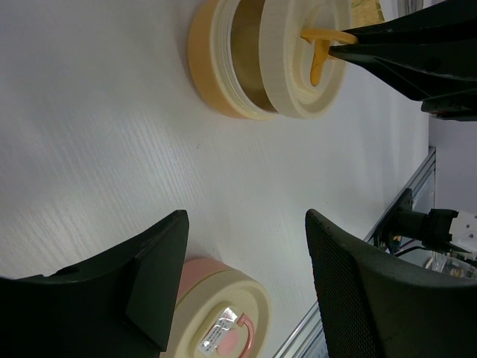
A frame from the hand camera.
Input: If the gripper were to line up with the round cream plastic lid near (285, 54), would it shift left or right?
(A) right
(B) left
Output: A
Input: From the tips of the fingers, how far is it to the round cream lunch box lid near (229, 289)?
(A) 21.0 cm
(B) 12.3 cm
(C) 7.2 cm
(D) 36.0 cm
Output: B
Input: Figure out whether the thin silver strip near (308, 330) lies left or right of the hand.
(A) right
(B) left
Output: A
